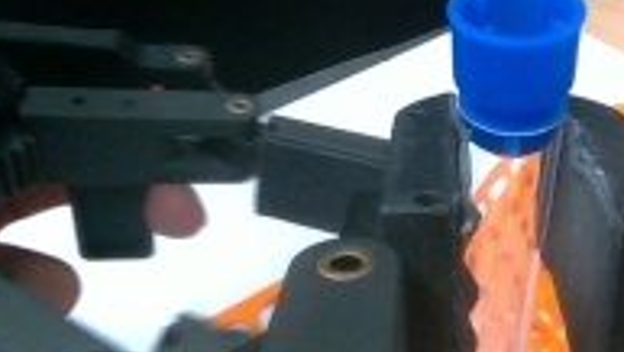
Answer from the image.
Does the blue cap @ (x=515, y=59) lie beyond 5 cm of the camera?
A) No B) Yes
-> B
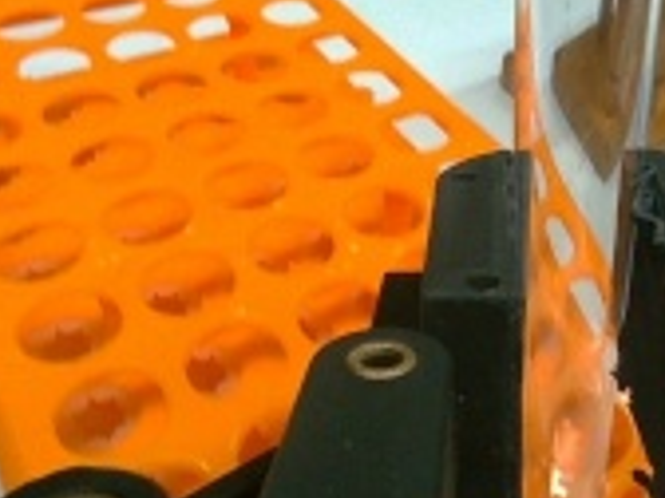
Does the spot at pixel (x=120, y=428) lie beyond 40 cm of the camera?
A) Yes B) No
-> B
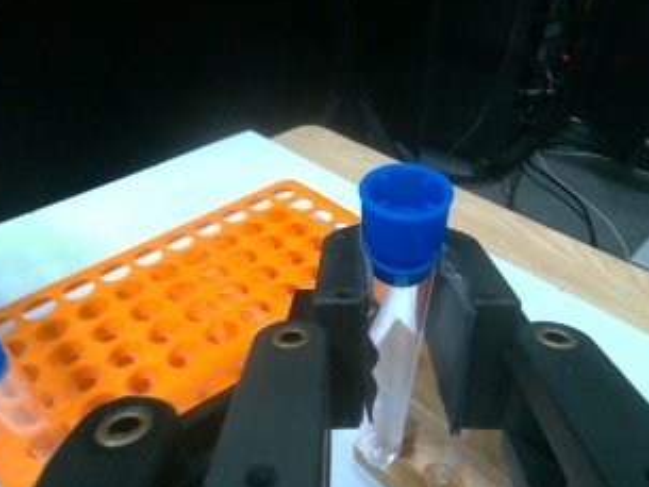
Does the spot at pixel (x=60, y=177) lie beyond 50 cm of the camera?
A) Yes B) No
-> A
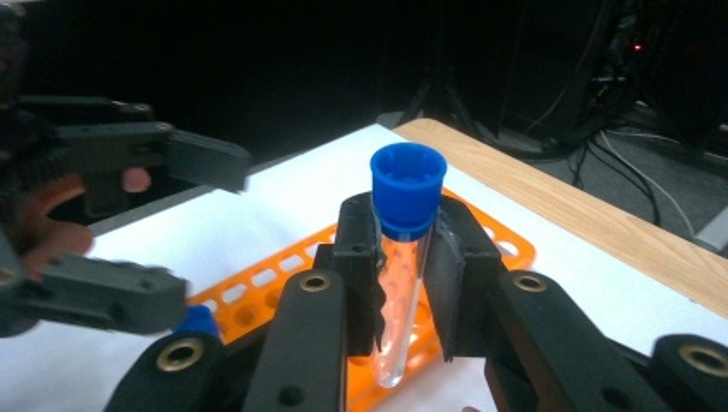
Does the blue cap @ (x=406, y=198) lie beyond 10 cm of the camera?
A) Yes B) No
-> B
